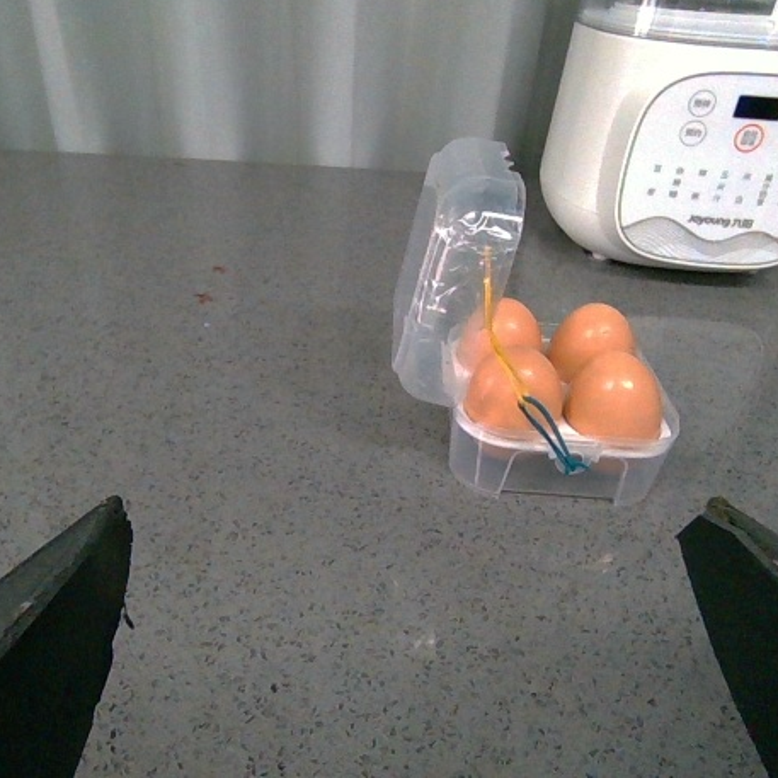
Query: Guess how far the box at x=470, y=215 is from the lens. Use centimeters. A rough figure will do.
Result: 25 cm
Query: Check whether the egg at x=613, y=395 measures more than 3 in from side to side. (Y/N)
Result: N
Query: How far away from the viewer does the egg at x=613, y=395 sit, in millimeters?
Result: 290 mm
